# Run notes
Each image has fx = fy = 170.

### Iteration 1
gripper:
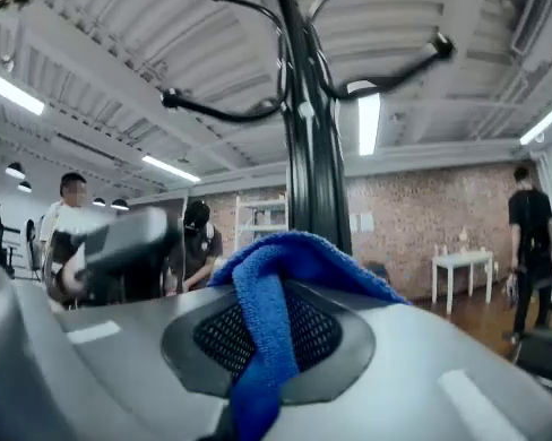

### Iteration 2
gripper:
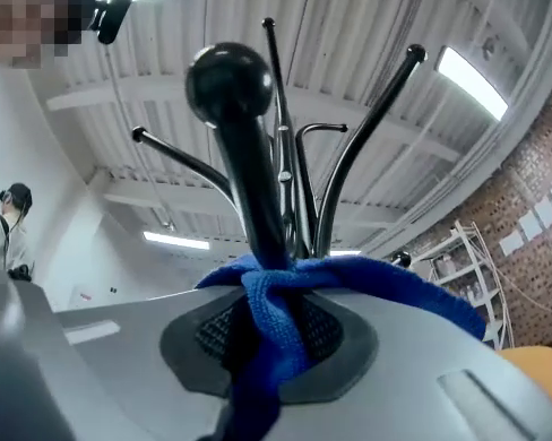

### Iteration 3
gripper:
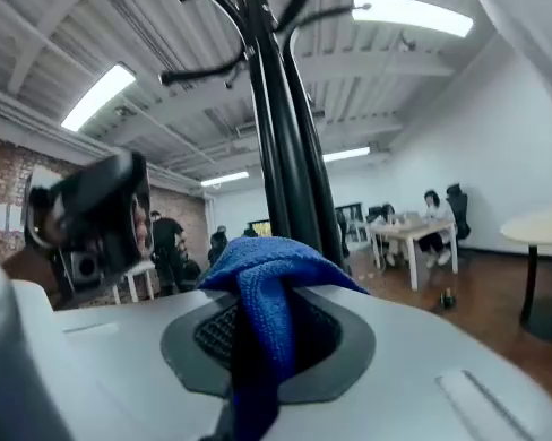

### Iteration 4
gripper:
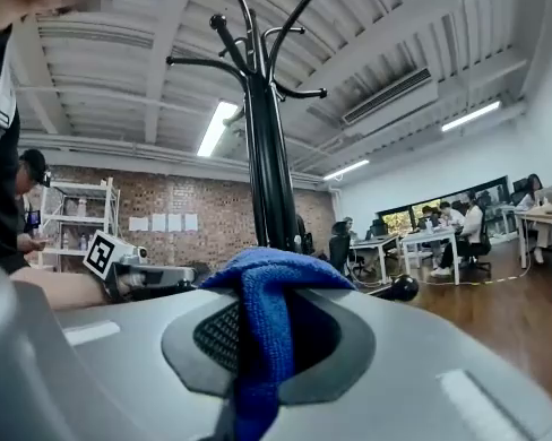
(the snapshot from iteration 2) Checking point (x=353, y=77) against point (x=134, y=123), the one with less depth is point (x=353, y=77).
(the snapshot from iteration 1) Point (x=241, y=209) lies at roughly 3.78 m from the camera.
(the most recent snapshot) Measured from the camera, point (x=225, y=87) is 1.77 m away.
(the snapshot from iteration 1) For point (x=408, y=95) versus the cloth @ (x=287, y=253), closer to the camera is the cloth @ (x=287, y=253).
